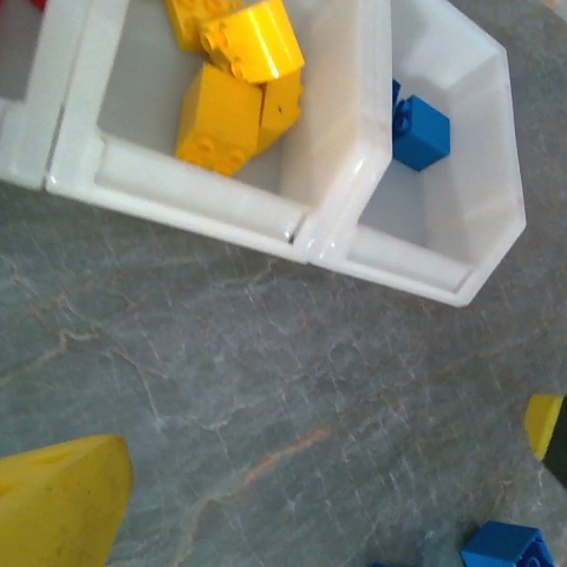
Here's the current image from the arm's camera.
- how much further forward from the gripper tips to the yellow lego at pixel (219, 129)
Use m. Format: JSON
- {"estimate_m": 0.161}
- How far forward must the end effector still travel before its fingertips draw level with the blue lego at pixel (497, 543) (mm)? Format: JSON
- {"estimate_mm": 114}
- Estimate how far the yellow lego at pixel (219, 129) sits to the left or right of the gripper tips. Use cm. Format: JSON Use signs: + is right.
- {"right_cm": -6.6}
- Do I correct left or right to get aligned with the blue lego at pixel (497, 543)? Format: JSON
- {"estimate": "right"}
